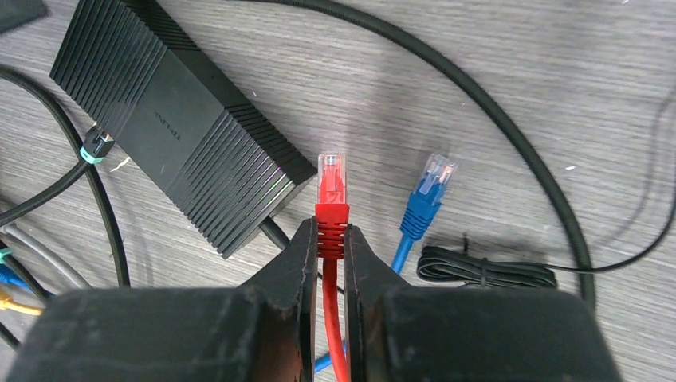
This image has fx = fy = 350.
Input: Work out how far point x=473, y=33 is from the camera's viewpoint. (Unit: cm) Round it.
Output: 15 cm
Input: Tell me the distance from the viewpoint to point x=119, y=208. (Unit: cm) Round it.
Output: 24 cm
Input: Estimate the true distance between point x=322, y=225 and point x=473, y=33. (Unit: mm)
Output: 103 mm
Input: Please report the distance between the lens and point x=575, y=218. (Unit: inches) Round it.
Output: 6 in
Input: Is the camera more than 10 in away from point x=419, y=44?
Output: no
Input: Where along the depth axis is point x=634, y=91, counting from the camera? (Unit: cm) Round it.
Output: 14 cm
